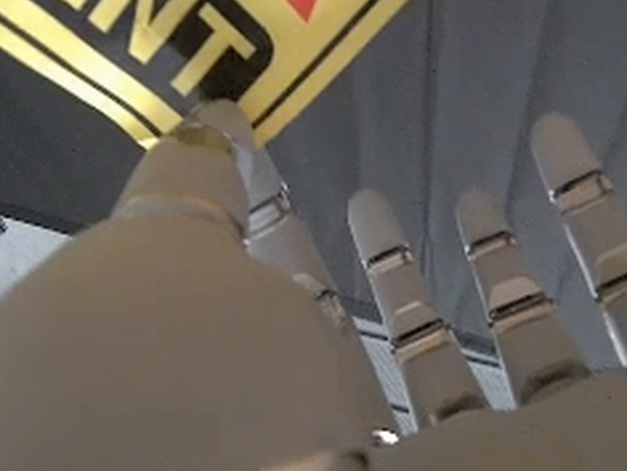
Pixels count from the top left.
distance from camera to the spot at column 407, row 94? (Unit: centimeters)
57.8
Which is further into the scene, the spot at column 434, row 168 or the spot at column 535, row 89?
spot at column 434, row 168
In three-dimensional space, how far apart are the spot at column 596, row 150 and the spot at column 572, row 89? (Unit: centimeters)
6.1
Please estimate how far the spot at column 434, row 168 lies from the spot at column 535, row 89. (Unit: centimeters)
13.3
